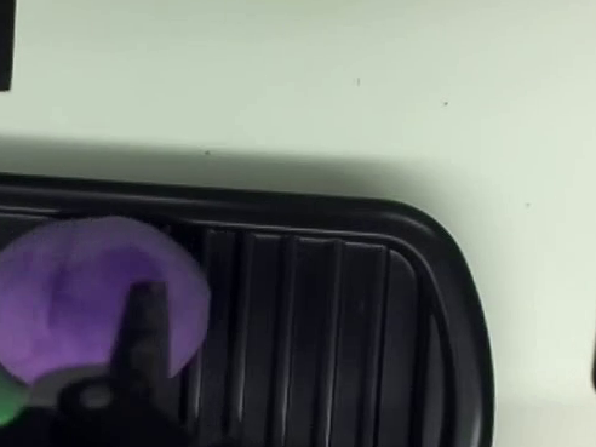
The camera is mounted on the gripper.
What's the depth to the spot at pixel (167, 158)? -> 35.8 centimetres
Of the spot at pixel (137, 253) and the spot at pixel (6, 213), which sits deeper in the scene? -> the spot at pixel (6, 213)
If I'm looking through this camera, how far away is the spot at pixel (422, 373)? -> 34.0 centimetres
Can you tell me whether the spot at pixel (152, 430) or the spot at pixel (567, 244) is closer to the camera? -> the spot at pixel (152, 430)
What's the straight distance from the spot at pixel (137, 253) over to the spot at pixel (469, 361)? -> 12.4 centimetres
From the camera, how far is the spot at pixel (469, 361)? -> 32.5 centimetres
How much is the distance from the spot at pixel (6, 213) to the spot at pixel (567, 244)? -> 22.2 centimetres
